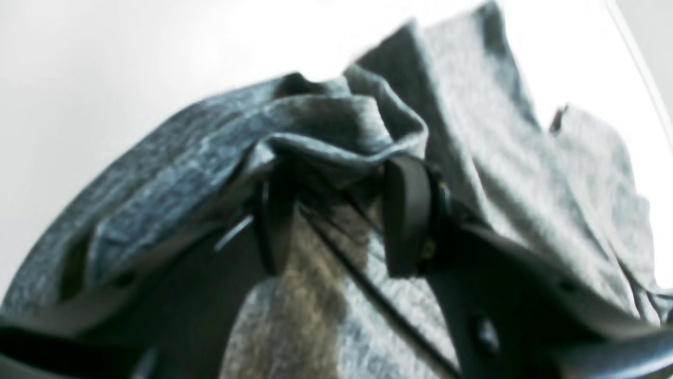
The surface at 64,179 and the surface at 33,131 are 17 millimeters apart.
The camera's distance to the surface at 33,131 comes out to 86 millimeters.
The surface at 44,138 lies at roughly 87 millimeters from the camera.
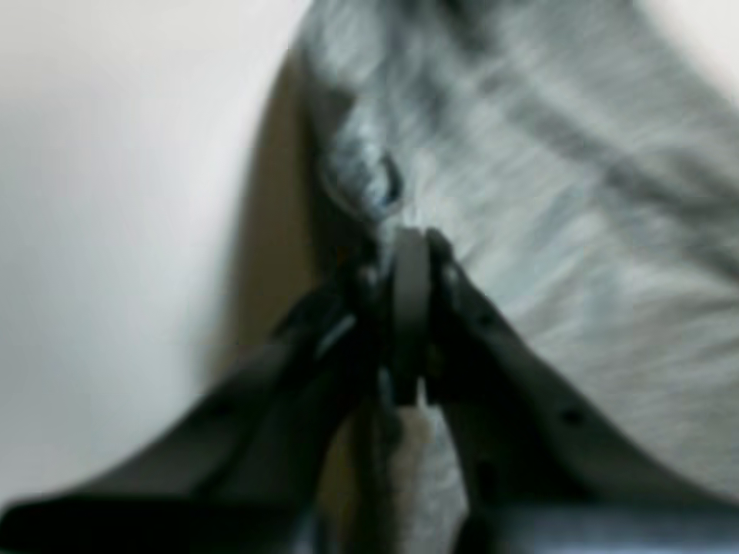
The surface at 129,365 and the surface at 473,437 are 119 millimeters apart.
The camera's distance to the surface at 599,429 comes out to 58 millimeters.
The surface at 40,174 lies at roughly 149 millimeters from the camera.
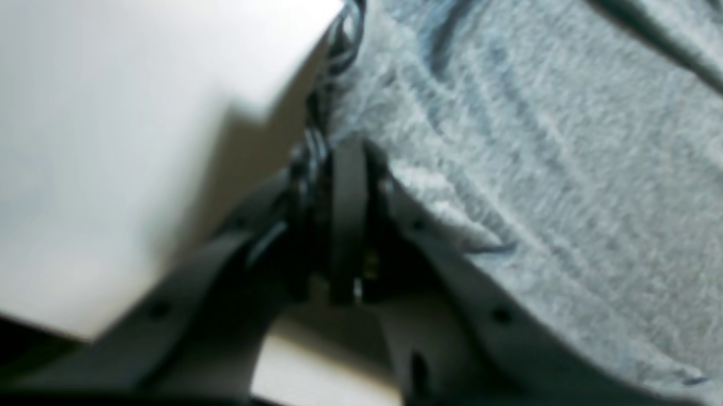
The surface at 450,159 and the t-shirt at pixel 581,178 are 87 millimeters apart.
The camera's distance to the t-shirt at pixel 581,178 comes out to 223 millimeters.
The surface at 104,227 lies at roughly 137 millimeters from the camera.
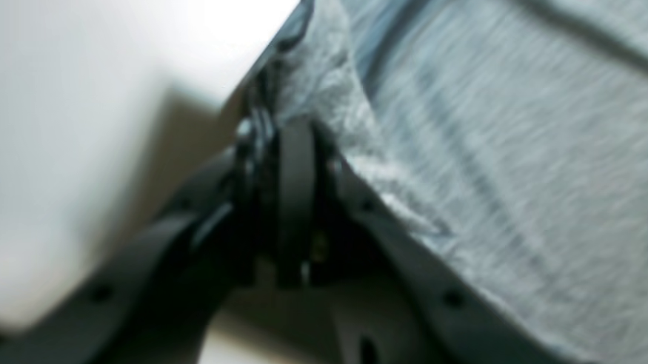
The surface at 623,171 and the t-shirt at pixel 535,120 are 97 millimeters apart.
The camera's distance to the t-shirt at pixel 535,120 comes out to 255 millimeters.
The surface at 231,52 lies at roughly 161 millimeters from the camera.
